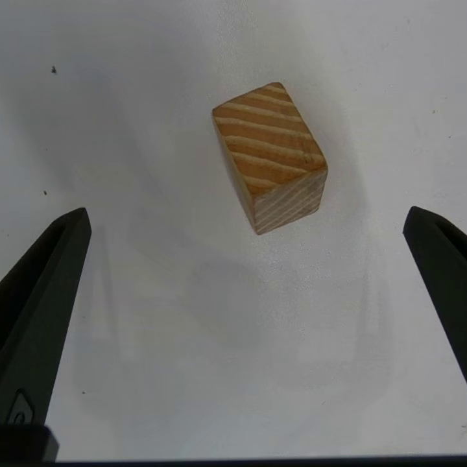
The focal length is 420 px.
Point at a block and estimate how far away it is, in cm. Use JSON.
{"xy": [275, 161], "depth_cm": 12.6}
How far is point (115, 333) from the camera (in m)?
0.16
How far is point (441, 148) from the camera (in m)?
0.16
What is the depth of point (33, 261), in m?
0.10
